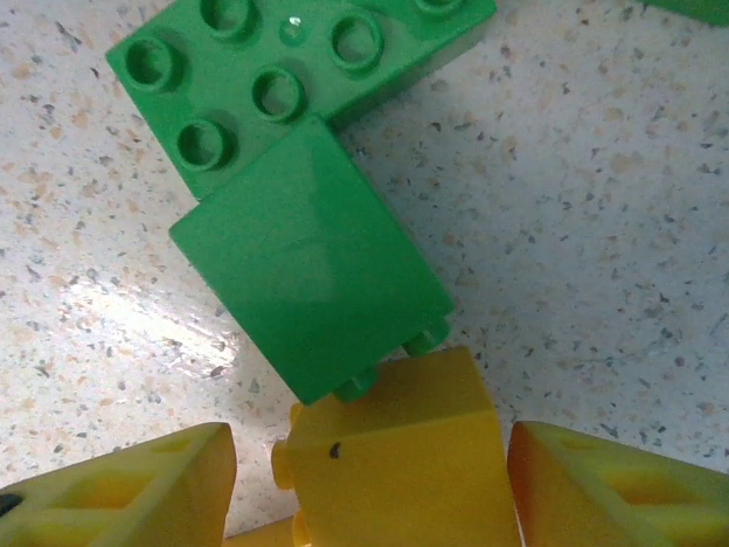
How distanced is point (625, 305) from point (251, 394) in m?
0.091

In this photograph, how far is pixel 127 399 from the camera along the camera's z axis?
0.117 meters

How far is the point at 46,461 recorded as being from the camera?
122 mm

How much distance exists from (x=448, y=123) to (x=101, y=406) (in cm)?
11.1

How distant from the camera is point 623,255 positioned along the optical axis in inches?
4.01

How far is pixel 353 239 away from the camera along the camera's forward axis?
73 mm

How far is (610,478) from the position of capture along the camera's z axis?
0.227ft

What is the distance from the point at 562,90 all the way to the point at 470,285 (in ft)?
0.151

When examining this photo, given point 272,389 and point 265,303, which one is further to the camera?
point 272,389

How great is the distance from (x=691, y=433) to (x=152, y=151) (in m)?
0.144

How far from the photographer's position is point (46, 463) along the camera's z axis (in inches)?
4.80

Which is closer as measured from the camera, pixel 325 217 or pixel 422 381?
pixel 325 217

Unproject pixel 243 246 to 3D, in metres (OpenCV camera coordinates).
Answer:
(-0.020, -0.004, 0.074)

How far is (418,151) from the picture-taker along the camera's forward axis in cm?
10.0

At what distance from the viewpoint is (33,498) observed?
62mm

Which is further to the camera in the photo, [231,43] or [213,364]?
[213,364]

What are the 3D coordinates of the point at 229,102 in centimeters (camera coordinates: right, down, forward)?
(-2.4, -3.1, 8.1)

